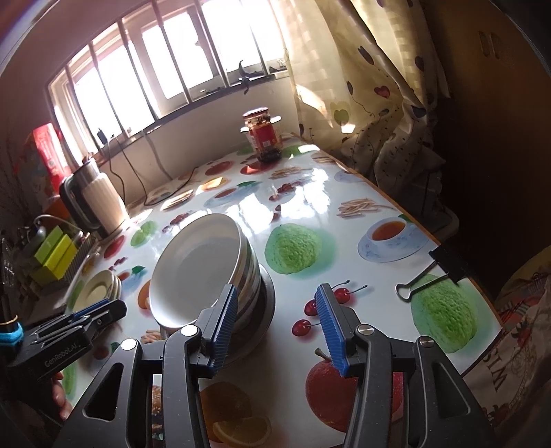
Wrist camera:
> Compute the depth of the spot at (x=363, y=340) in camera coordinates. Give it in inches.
approximately 2.7 inches
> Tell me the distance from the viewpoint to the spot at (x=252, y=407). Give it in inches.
approximately 5.4 inches
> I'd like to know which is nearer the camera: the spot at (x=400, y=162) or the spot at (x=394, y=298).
the spot at (x=394, y=298)
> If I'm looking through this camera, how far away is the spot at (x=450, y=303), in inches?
approximately 5.7 inches
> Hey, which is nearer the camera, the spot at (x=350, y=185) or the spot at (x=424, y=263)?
the spot at (x=424, y=263)
